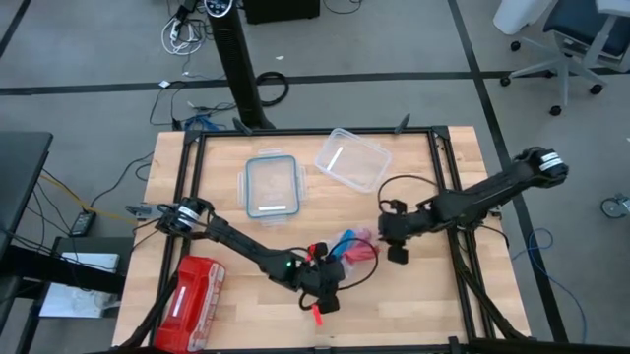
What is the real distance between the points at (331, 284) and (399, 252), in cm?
22.9
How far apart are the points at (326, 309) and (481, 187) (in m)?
0.49
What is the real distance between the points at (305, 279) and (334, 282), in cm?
6.9
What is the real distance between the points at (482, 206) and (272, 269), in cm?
59.8
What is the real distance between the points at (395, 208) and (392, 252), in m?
0.13
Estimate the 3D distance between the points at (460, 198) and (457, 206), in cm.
2.3
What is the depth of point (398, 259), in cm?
84.8
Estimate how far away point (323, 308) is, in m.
0.83
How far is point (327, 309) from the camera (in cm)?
82.4
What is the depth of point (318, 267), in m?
0.83
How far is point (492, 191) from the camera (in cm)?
71.2
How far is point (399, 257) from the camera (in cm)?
85.0
